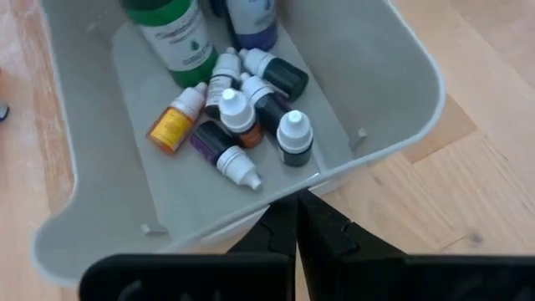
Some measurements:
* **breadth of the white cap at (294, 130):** 0.017 m
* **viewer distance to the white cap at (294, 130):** 0.125 m
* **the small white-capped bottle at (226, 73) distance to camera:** 0.167 m
